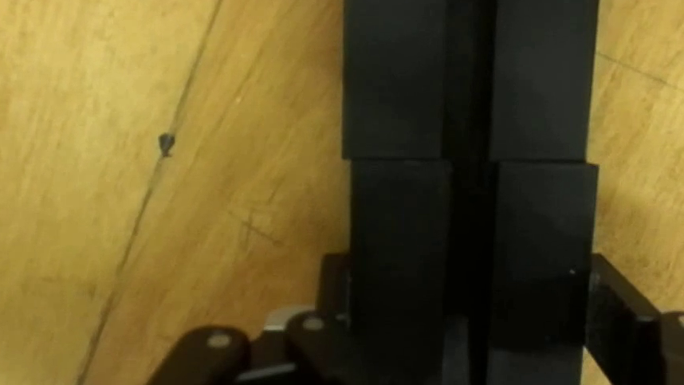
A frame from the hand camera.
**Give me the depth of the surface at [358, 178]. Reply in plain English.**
Approximately 14.0 cm.

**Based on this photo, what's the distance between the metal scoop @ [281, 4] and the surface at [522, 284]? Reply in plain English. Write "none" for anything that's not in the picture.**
none

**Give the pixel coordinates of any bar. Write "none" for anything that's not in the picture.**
[401, 232]

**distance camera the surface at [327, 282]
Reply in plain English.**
Approximately 14.2 cm.

